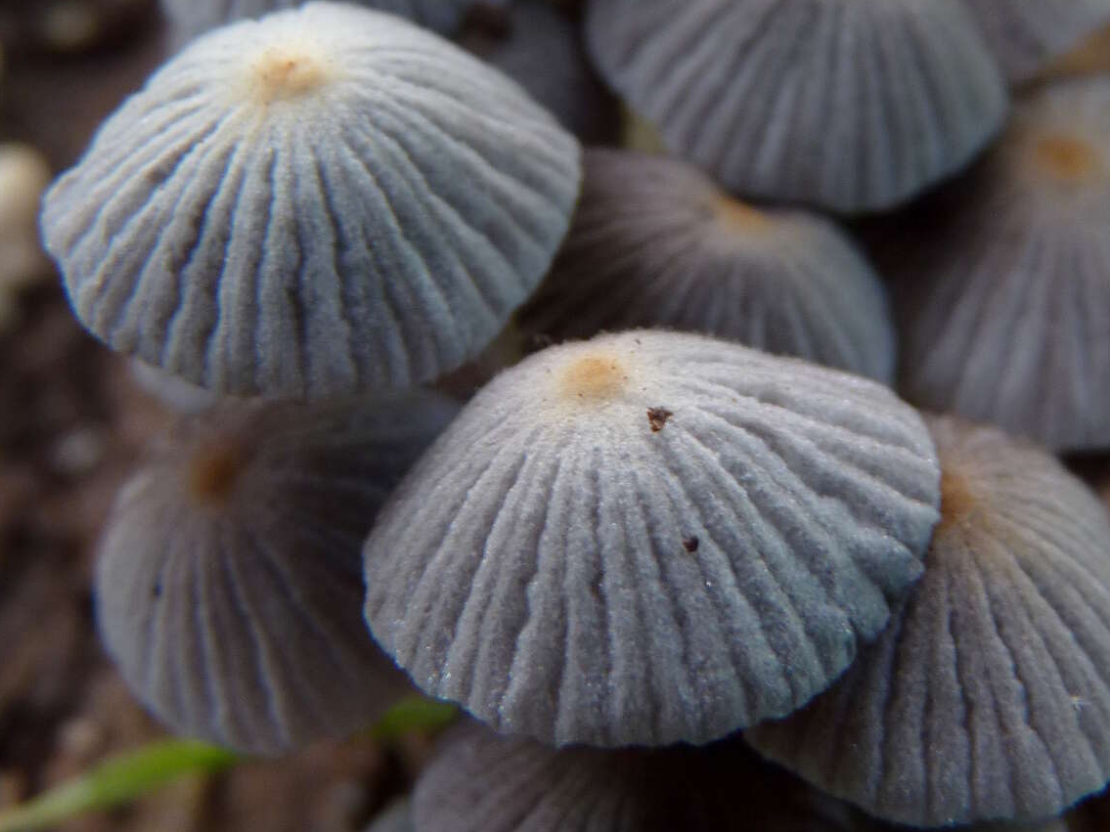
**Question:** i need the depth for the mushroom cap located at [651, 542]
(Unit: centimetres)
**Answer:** 5.4 cm

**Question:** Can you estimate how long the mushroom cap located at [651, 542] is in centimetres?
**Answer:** 1.2 cm

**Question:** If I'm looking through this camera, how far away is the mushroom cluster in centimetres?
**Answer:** 6.3 cm

